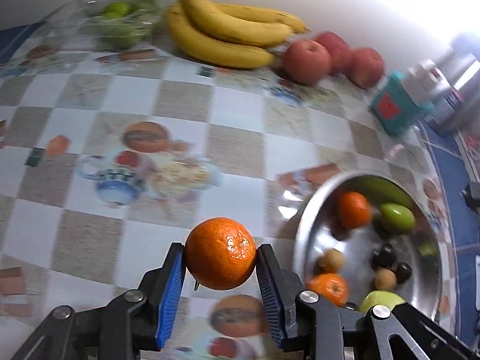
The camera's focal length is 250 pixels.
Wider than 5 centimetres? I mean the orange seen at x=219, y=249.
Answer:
no
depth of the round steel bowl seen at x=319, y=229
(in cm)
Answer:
Around 24 centimetres.
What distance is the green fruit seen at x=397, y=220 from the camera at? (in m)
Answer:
Looks like 0.23 metres.
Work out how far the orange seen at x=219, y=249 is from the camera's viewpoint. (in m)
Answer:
The orange seen at x=219, y=249 sits about 0.11 metres away.
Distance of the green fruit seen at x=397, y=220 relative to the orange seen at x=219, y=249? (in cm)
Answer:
I'd say 25 centimetres.
